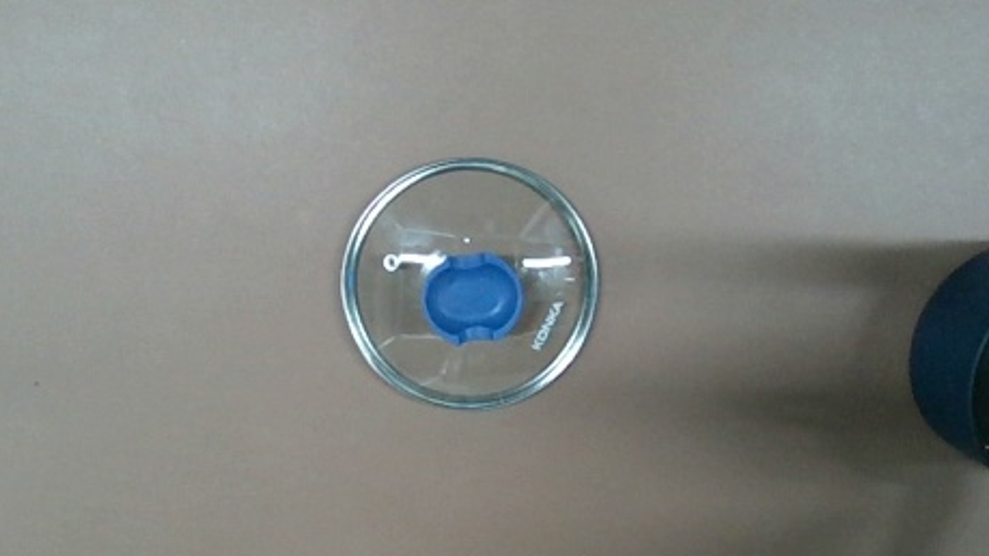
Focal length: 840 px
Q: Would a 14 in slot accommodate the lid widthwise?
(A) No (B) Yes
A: (B)
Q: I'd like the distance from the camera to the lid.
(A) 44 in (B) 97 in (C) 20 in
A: (C)
